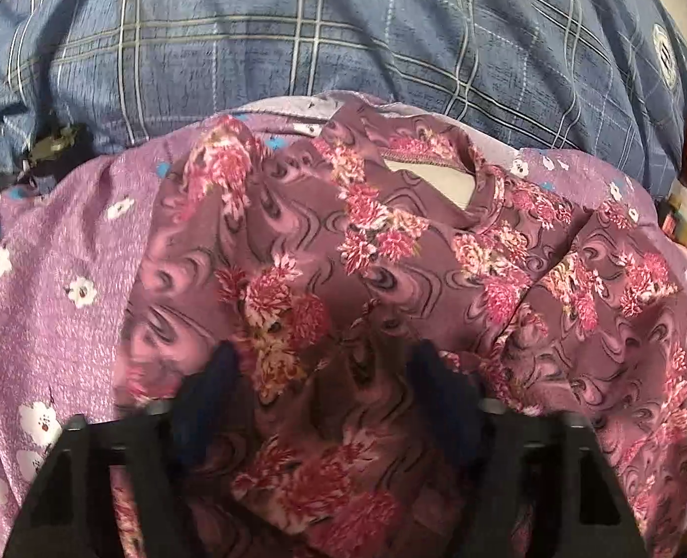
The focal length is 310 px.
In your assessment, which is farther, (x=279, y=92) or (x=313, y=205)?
(x=279, y=92)

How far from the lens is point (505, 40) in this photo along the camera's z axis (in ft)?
0.64

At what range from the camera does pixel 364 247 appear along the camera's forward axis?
15.5 cm

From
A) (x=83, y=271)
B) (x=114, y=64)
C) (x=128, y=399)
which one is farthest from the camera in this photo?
(x=114, y=64)

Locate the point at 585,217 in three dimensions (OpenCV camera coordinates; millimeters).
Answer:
(227, -53, 214)

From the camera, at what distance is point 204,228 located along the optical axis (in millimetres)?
119

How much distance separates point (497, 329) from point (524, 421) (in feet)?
0.27

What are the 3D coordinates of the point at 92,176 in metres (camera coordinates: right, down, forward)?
(-0.190, -0.077, 0.164)

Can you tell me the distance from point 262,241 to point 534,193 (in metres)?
0.22

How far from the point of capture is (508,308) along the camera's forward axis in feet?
0.48

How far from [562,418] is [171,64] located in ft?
1.00

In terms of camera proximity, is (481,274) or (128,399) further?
(481,274)

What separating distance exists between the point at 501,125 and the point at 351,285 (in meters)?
0.25

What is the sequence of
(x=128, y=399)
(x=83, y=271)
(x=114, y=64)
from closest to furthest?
(x=128, y=399)
(x=83, y=271)
(x=114, y=64)

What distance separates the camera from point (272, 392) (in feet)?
0.36

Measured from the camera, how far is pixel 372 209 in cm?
17.3

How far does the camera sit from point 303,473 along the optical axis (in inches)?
3.72

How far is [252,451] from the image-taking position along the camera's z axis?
9.6 centimetres

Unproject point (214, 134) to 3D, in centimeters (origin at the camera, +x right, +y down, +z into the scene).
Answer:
(-6.4, -7.2, 13.0)

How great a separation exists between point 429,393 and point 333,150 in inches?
6.38

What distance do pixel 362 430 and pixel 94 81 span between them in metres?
0.32

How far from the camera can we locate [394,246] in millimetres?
159

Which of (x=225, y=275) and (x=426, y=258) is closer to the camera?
(x=225, y=275)
